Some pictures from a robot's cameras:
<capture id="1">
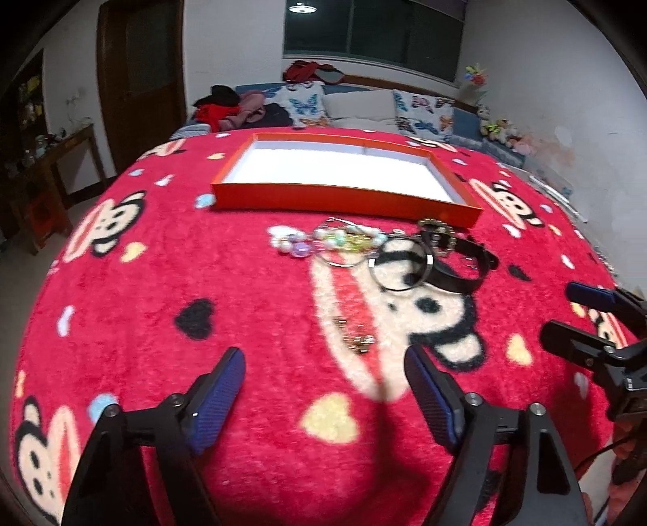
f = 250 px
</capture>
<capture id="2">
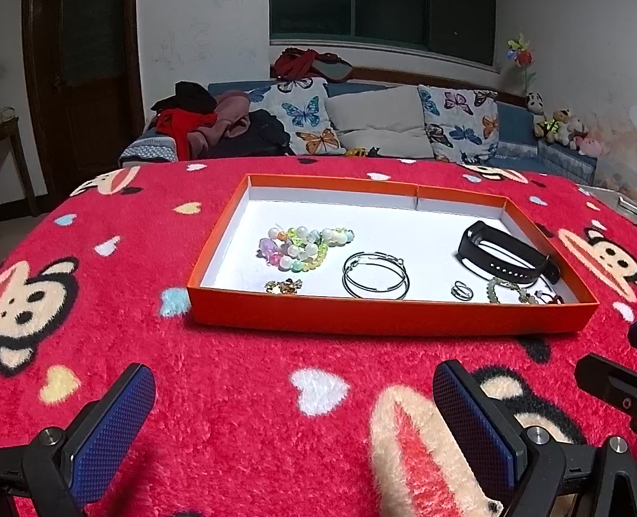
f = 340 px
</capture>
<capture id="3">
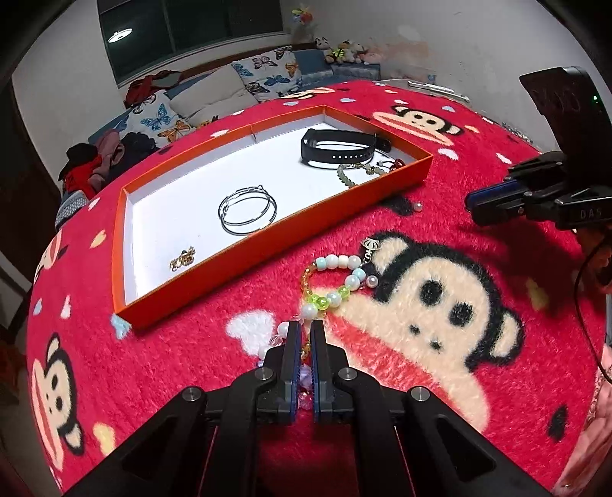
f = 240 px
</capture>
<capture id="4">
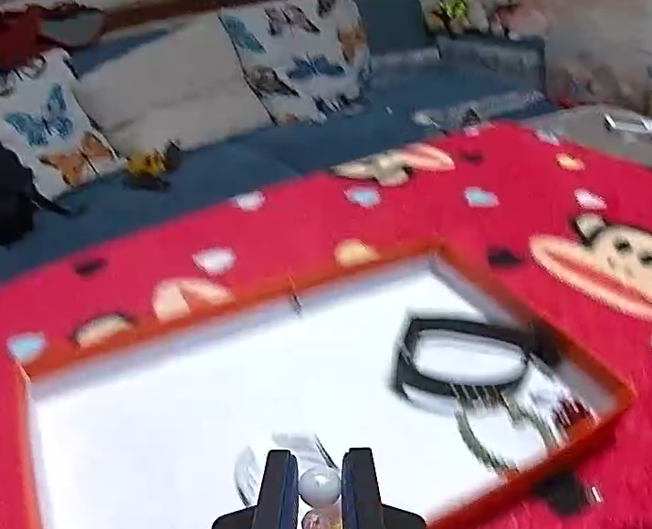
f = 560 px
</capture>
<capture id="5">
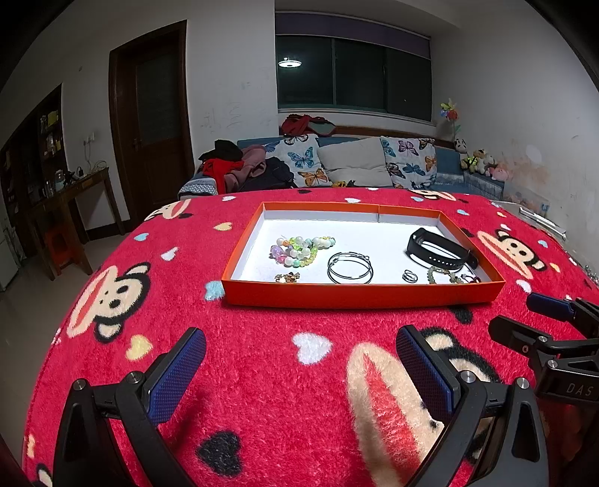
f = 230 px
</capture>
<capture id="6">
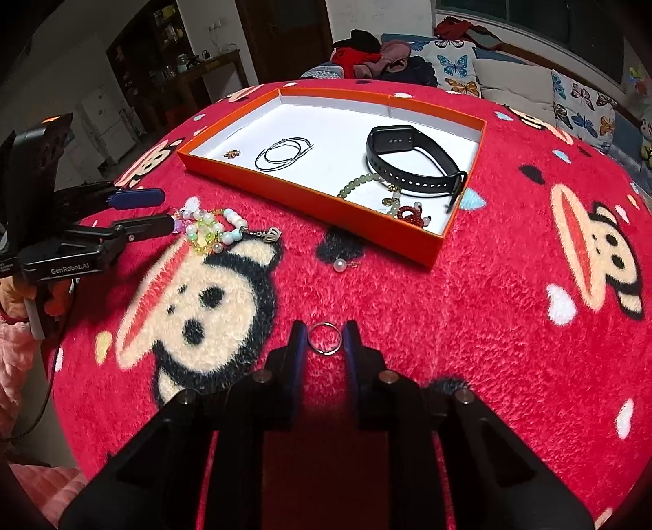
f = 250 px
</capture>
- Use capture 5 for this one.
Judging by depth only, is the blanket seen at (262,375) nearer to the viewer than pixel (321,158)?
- Yes
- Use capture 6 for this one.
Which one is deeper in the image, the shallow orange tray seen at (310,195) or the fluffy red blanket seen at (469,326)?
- Probably the shallow orange tray.
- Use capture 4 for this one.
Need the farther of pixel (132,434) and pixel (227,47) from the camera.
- It would be pixel (227,47).
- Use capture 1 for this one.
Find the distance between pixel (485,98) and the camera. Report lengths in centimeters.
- Close to 163cm.
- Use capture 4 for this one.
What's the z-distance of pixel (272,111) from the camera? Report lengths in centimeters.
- Looks like 189cm.
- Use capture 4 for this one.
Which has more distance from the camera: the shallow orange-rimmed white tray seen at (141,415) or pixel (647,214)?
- pixel (647,214)
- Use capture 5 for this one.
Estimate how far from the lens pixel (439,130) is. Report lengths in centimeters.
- It's roughly 221cm from the lens.
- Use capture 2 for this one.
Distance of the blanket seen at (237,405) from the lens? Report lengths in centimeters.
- Its depth is about 16cm.
